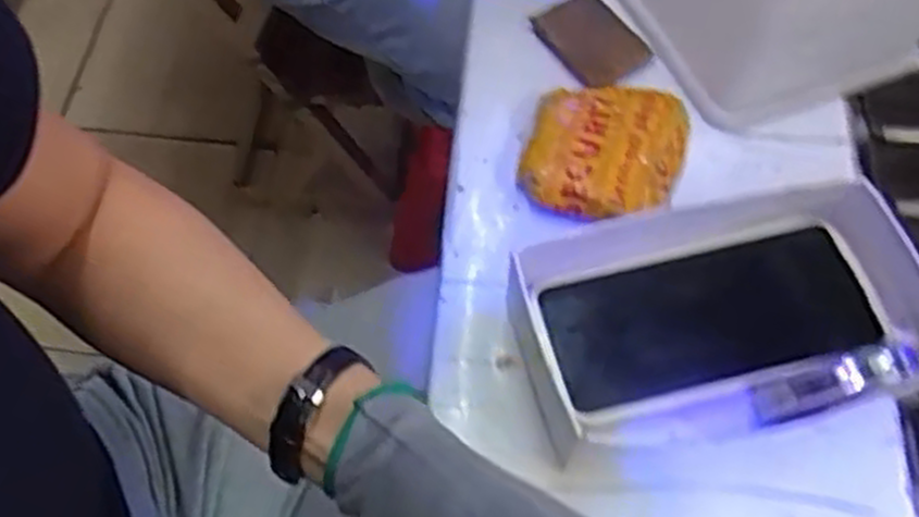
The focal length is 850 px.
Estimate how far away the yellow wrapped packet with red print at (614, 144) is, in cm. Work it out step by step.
Endpoints: (519, 157), (685, 156)
Real span: about 9.7 cm
Span in pixels = sqrt((685 - 519)^2 + (157 - 156)^2) = 166 px
Depth = focal length * real span / span in pixels = 850 * 9.7 / 166 = 49.7 cm
